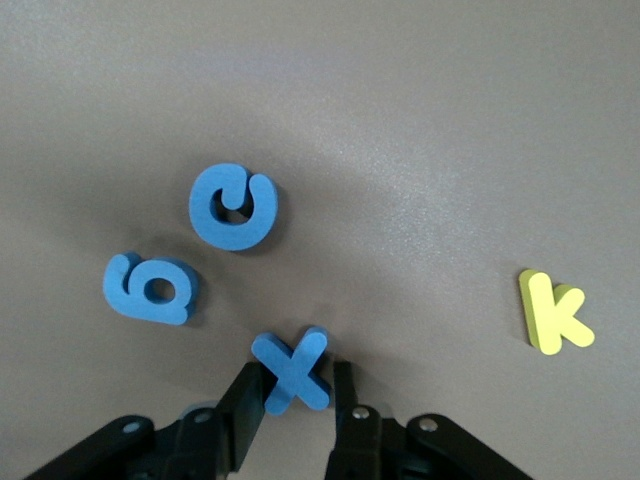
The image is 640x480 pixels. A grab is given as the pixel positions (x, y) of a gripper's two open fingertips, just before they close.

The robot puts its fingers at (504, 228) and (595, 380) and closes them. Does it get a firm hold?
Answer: Yes

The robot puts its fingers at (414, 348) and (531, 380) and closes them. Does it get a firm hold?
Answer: No

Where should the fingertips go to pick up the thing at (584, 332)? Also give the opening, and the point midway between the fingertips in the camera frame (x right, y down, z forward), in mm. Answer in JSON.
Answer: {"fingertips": [[497, 318], [604, 293]], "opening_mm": 44, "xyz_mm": [91, 26, 152]}

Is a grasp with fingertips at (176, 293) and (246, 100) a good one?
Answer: No

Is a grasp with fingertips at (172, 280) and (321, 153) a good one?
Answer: No

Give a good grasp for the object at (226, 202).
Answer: [[222, 136], [246, 278]]

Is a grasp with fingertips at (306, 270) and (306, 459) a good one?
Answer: Yes

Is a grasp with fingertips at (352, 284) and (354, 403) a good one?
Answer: No

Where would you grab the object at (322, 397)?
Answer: [[239, 313], [346, 417]]

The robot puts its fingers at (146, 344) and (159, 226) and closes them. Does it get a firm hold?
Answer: Yes

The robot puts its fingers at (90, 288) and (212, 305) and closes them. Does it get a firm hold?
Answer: Yes

